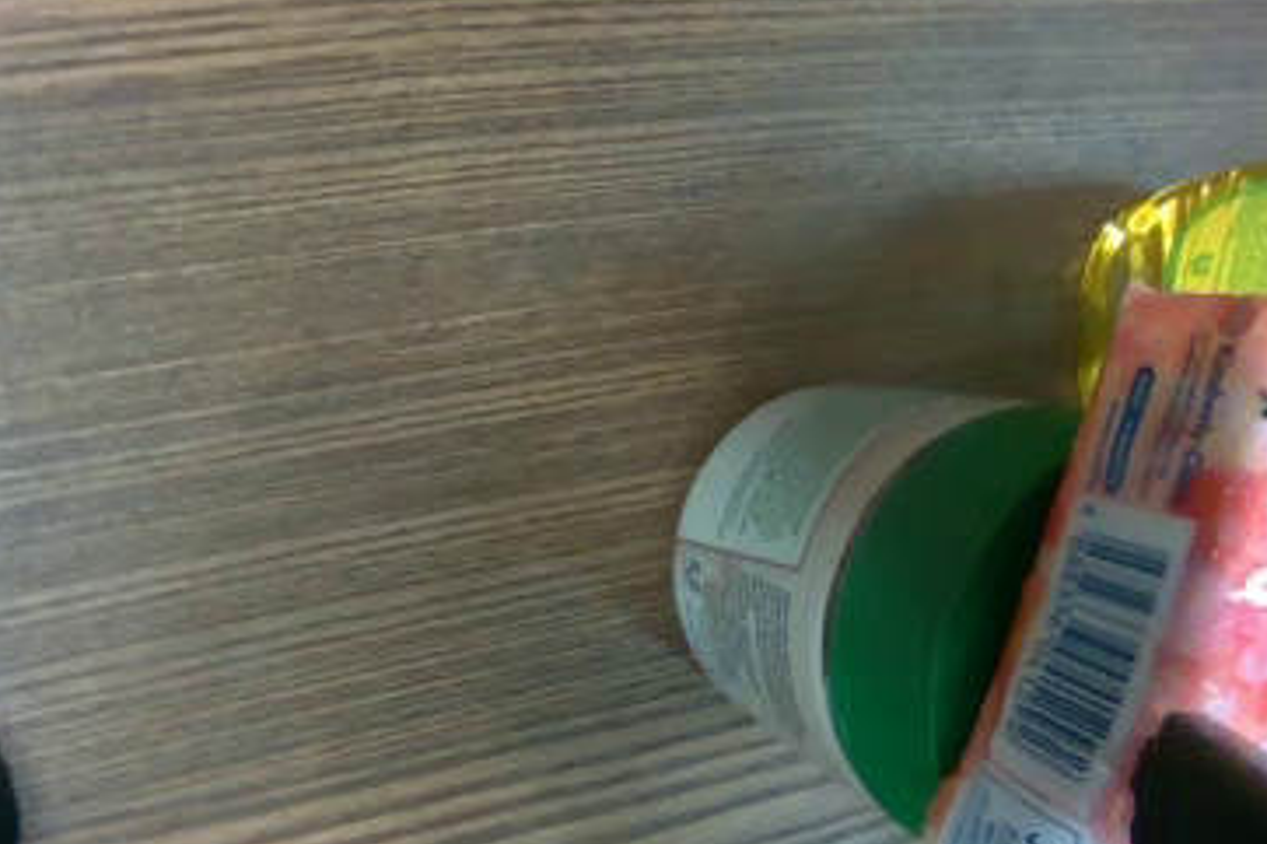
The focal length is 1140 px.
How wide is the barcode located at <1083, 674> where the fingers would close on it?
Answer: About 0.012 meters.
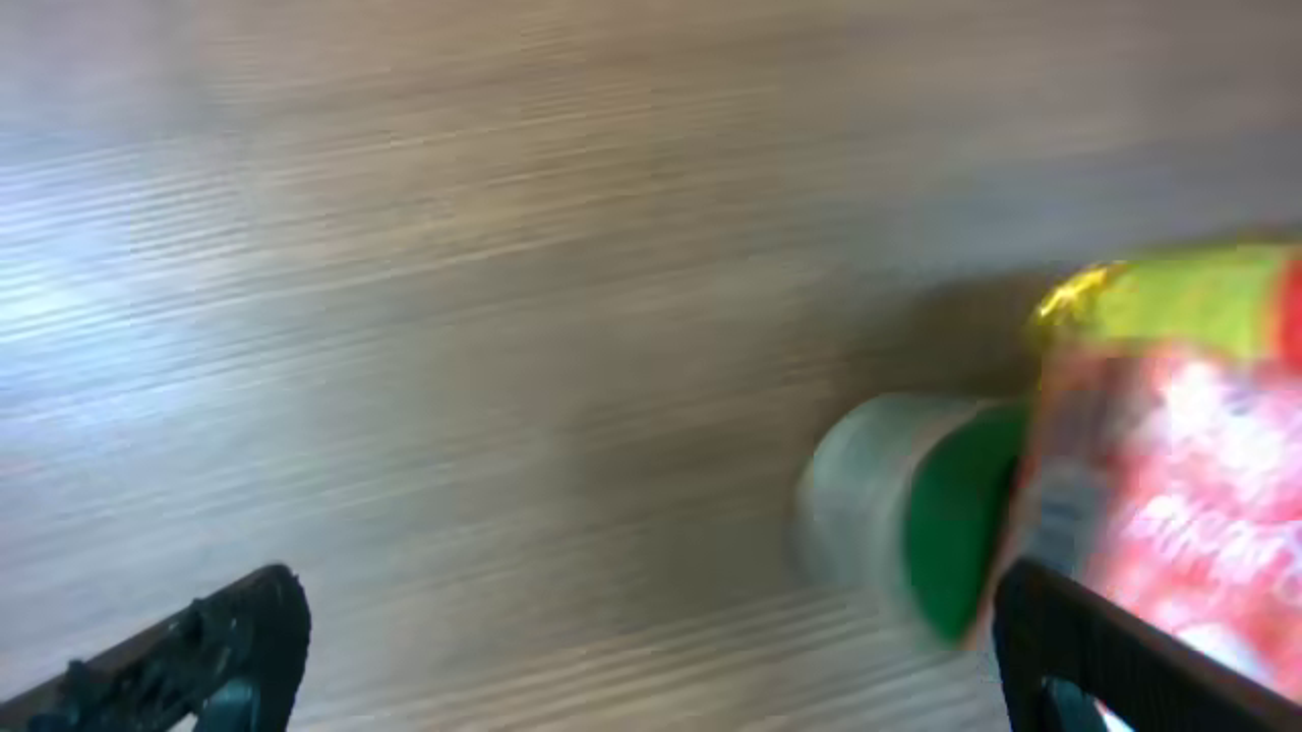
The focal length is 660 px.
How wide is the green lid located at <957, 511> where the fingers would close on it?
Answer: About 0.022 meters.
